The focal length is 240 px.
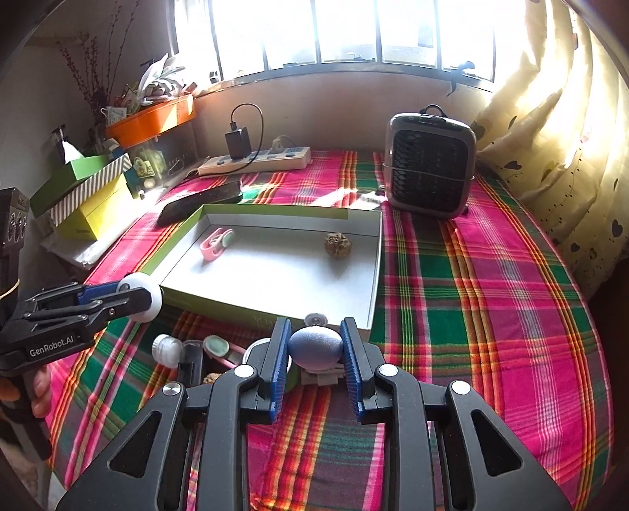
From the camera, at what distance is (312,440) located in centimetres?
13.2

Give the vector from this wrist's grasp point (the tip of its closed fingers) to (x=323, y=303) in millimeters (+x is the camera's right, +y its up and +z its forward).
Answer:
(9, 1, 85)

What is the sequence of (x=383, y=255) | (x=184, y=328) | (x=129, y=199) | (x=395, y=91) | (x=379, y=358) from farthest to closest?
1. (x=129, y=199)
2. (x=395, y=91)
3. (x=383, y=255)
4. (x=184, y=328)
5. (x=379, y=358)

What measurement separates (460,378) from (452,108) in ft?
1.76

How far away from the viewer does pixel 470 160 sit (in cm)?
22.2

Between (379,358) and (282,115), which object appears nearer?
(379,358)

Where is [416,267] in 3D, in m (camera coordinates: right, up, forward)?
(0.109, -0.003, 0.237)

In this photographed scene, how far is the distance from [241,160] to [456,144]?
0.42 meters

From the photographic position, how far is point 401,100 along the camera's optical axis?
42.4cm

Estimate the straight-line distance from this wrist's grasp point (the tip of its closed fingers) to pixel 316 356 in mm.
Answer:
27

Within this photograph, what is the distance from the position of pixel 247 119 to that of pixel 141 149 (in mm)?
304

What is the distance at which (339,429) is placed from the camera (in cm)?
13.6

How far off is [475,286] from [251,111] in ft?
2.06

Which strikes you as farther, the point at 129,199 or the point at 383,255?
the point at 129,199

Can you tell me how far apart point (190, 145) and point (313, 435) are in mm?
739

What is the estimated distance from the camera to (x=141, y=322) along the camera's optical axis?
0.524 feet

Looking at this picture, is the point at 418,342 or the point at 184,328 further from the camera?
the point at 184,328

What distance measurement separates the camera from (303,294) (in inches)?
8.83

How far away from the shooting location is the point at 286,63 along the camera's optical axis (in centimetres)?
43.9

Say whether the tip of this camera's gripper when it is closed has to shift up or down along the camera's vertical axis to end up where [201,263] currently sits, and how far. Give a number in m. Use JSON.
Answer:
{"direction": "up", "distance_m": 0.037}

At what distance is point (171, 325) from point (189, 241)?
0.12 m

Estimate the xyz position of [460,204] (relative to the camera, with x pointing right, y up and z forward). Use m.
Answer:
(0.186, 0.074, 0.259)

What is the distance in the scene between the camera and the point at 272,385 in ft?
0.24

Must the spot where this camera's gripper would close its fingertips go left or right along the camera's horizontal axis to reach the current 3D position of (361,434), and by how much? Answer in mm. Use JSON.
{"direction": "right", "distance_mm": 32}

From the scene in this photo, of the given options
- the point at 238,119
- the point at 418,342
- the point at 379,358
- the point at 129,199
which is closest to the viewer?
the point at 379,358

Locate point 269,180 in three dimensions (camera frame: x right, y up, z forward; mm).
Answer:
(-80, 154, 426)

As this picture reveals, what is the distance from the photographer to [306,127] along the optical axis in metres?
0.53
